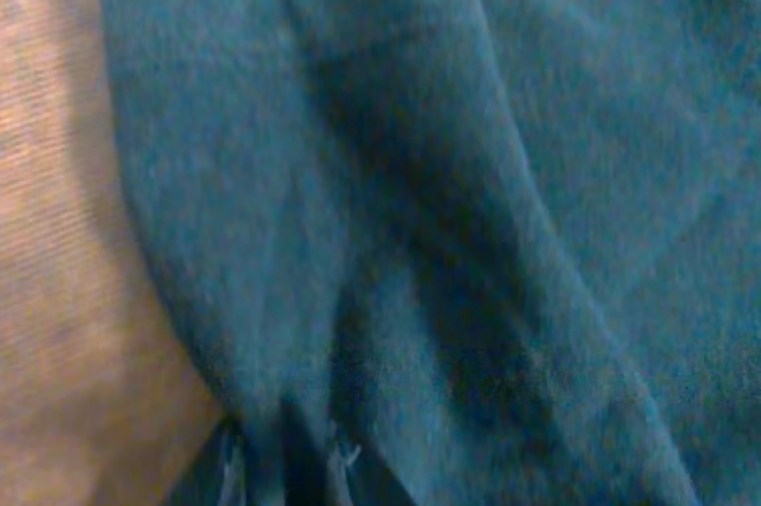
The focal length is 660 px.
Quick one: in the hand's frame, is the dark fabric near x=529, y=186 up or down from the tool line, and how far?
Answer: Move 2.7 centimeters up.
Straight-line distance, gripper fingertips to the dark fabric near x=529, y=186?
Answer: 6.1 centimeters from the fingertips.
